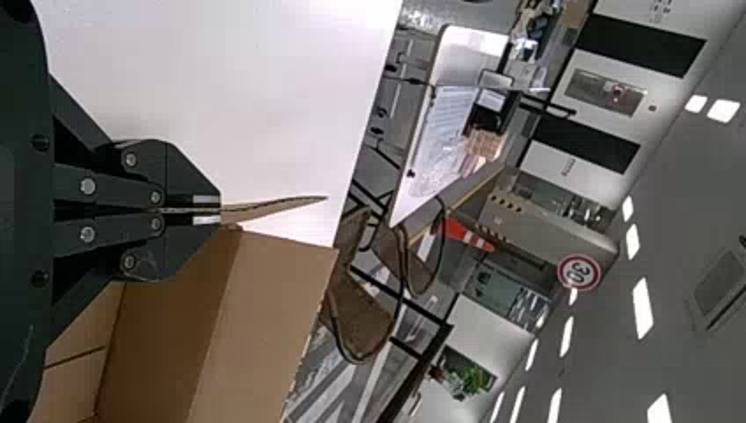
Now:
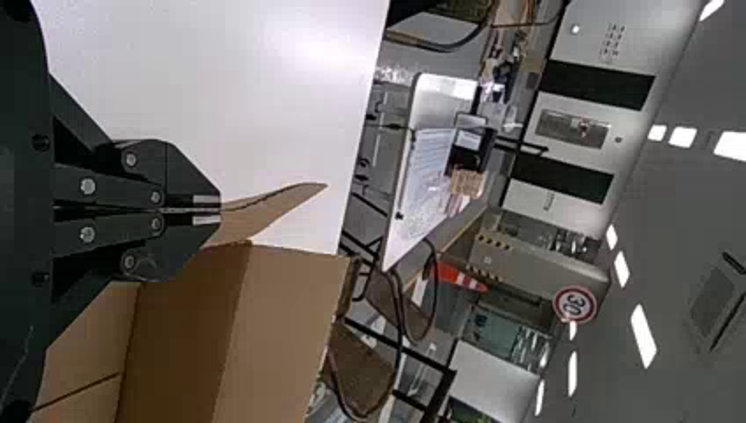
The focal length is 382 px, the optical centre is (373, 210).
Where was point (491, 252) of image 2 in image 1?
[502, 213]
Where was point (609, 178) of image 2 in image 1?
[635, 148]
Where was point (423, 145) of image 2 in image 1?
[442, 102]
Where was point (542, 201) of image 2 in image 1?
[561, 166]
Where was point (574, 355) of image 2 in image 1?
[571, 319]
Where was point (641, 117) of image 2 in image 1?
[681, 85]
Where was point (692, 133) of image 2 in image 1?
[734, 107]
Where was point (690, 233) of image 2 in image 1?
[710, 213]
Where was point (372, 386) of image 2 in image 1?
[370, 333]
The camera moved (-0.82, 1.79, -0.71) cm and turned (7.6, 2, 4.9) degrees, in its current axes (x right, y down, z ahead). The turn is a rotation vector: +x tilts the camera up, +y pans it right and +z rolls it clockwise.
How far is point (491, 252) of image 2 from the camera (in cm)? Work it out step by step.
In image 1: (502, 213)
Lens distortion: small
Corrected for the turn = (502, 213) rotated by (-7.6, -2, -4.9) degrees = (490, 253)
Parallax in x = 490 − 491 = -1 px, too small to triangulate
Estimated depth ≈ 817.0 cm
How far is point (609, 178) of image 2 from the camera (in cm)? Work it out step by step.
In image 1: (635, 148)
Lens distortion: small
Corrected for the turn = (635, 148) rotated by (-7.6, -2, -4.9) degrees = (608, 179)
Parallax in x = 608 − 609 = -1 px, too small to triangulate
Estimated depth ≈ 914.9 cm
